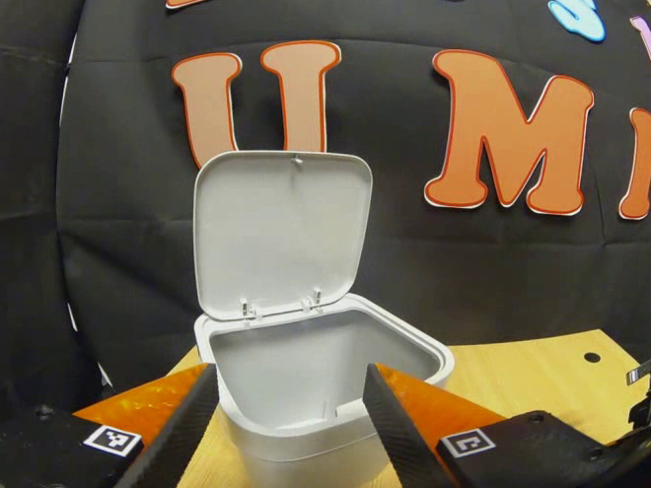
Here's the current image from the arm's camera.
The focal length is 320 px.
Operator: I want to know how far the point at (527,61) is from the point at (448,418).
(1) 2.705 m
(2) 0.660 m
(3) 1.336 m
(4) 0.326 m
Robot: (2) 0.660 m
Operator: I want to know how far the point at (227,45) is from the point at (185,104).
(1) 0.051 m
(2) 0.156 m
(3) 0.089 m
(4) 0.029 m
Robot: (2) 0.156 m
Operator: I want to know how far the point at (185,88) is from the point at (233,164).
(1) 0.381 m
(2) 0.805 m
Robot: (1) 0.381 m
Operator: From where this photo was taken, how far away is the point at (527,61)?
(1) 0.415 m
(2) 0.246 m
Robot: (1) 0.415 m
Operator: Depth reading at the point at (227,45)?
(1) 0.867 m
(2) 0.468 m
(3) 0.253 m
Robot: (2) 0.468 m
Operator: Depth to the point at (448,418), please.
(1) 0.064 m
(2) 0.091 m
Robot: (2) 0.091 m
